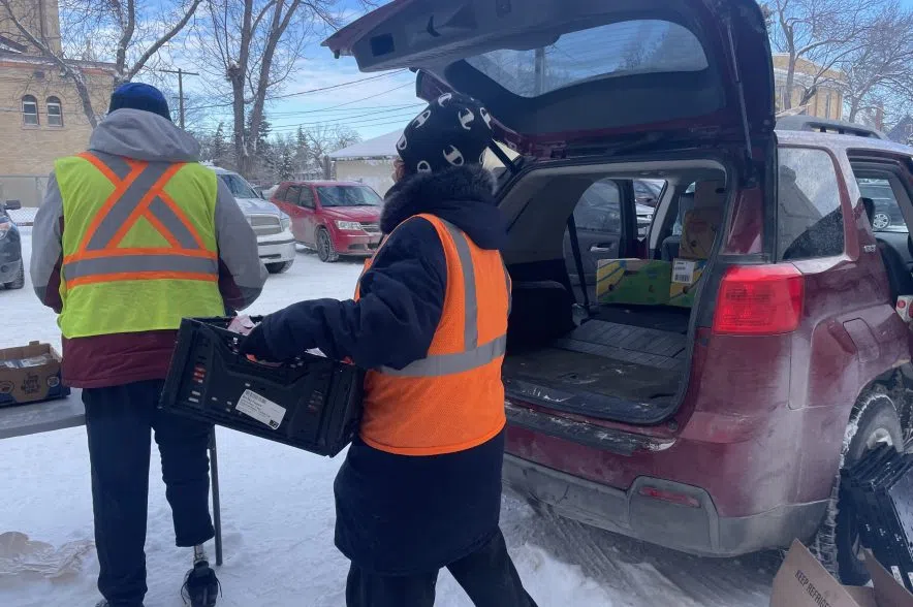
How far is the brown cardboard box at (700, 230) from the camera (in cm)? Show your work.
Endpoints: (703, 208), (695, 259)
Actual size ≈ 34.0 cm
Size in pixels = √((703 - 695)² + (259 - 208)²) = 52 px
Focal length ≈ 720 px
Depth = focal length × actual size / size in pixels = 720 × 34.0 / 52 = 470.8 cm
